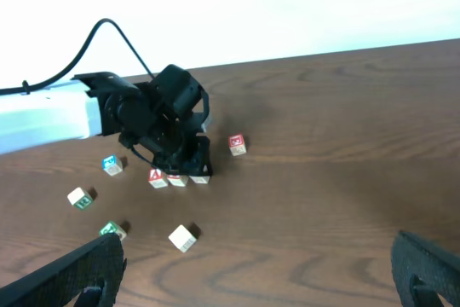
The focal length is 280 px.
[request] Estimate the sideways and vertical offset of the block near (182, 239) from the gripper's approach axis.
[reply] 123 millimeters to the left, 261 millimeters down
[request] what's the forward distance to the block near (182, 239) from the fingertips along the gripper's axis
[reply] 296 millimeters
